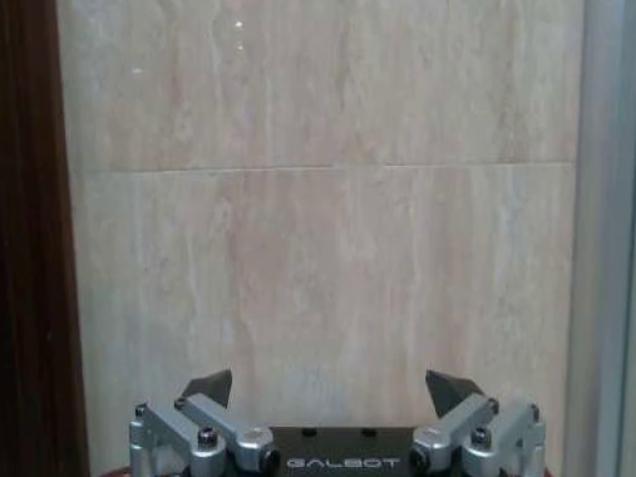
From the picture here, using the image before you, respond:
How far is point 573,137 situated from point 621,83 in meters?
0.052

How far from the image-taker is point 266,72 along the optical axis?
1.217ft

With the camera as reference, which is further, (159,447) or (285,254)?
(285,254)

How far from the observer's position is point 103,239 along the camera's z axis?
36.0 centimetres

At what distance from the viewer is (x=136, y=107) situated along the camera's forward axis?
1.168 feet

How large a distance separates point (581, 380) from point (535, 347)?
51mm

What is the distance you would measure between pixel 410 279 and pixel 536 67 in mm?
204

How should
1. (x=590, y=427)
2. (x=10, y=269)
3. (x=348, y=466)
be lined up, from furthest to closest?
(x=590, y=427) > (x=10, y=269) > (x=348, y=466)

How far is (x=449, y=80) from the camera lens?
0.399 m

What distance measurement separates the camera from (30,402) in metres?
0.345

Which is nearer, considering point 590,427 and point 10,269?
point 10,269

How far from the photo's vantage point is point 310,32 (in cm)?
37.4

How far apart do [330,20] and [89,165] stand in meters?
0.239

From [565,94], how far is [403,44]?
0.176 meters

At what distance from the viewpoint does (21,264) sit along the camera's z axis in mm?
336

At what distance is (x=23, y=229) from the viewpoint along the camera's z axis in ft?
1.093

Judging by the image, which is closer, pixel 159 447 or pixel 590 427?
pixel 159 447

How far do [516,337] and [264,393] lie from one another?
0.876ft

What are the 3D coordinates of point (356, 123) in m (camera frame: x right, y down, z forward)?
(0.037, -0.083, 0.387)

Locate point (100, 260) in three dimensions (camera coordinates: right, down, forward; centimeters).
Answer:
(-19.7, 1.5, 36.1)

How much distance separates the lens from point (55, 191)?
0.333 m

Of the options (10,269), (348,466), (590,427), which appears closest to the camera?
(348,466)

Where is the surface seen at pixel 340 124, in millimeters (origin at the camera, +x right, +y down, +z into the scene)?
(21, -81, 385)
